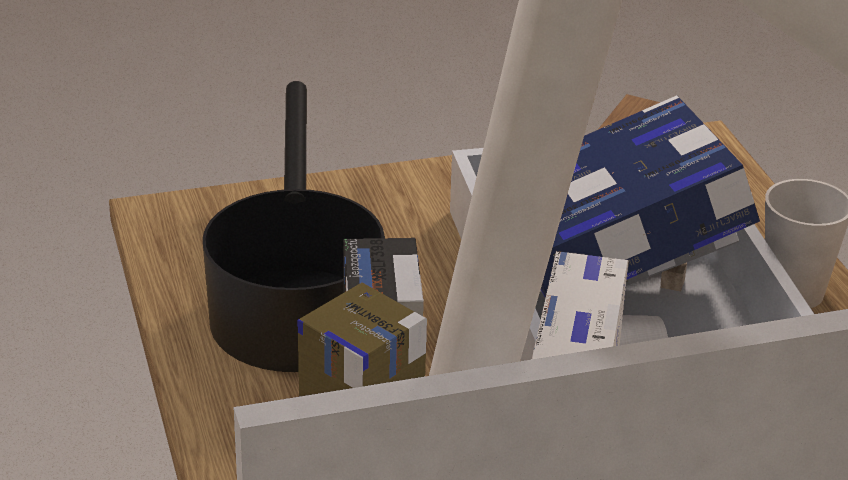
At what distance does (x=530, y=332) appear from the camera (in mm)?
1579

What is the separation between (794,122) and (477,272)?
2.728 m

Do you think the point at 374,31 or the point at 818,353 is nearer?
the point at 818,353

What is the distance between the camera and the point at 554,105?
1.033 meters

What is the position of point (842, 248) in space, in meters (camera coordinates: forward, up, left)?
(3.339, -0.016, -0.788)

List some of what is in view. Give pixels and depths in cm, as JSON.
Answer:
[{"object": "cube", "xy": [674, 278], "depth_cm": 175.1}, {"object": "pot", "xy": [279, 255], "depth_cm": 176.0}]

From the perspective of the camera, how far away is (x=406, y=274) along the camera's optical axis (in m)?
1.465

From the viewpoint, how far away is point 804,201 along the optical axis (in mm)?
1749

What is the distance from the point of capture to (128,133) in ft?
11.913

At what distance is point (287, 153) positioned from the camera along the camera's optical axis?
5.803 ft

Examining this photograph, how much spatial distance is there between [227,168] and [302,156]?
5.851 feet

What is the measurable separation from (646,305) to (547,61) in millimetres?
756

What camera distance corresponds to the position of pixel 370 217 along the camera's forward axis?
1.693 m

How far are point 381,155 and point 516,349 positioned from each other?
2.428 m

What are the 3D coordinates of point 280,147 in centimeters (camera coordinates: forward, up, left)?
(359.9, 18.8, 29.1)

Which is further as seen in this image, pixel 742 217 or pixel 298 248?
pixel 298 248

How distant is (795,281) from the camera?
1.719 meters

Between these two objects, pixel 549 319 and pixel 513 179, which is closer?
pixel 513 179
